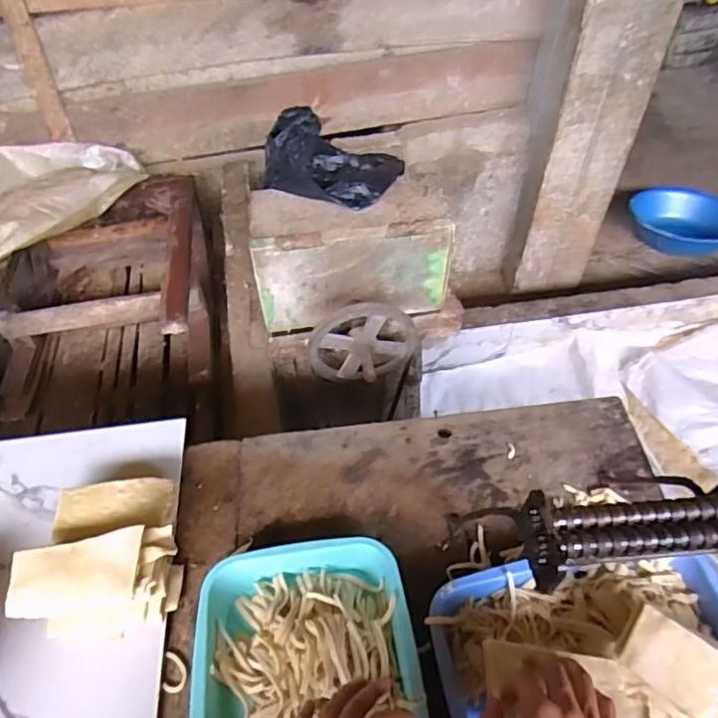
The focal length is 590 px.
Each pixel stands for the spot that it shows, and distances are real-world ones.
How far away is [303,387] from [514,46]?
116.6 centimetres

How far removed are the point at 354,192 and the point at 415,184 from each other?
0.121m

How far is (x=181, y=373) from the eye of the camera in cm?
137.0

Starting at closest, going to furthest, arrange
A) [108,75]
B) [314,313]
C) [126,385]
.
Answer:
1. [314,313]
2. [126,385]
3. [108,75]

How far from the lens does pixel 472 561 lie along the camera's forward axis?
2.270 feet

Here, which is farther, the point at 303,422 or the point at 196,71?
the point at 196,71

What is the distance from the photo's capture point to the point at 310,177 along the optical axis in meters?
1.000

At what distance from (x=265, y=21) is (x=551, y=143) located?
825 mm

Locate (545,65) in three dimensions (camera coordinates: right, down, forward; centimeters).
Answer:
(52.4, -82.6, 166.2)

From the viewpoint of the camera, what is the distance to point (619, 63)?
147.0 cm

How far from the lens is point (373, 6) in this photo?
1.519 m

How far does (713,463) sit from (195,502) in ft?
4.829

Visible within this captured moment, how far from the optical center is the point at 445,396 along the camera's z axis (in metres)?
1.825

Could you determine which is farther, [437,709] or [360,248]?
[360,248]

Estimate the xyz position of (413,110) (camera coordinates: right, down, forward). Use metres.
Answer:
(0.159, -0.727, 1.733)

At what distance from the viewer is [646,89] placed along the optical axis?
1.537m

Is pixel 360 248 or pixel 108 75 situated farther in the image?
pixel 108 75

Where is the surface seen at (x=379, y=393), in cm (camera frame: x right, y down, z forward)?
(4.4, 7.3, 126.2)

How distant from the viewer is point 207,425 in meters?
1.306

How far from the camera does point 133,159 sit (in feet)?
5.261

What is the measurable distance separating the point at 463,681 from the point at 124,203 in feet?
4.316

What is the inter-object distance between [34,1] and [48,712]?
4.723 feet

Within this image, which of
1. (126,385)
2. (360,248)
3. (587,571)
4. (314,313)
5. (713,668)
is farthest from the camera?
(126,385)
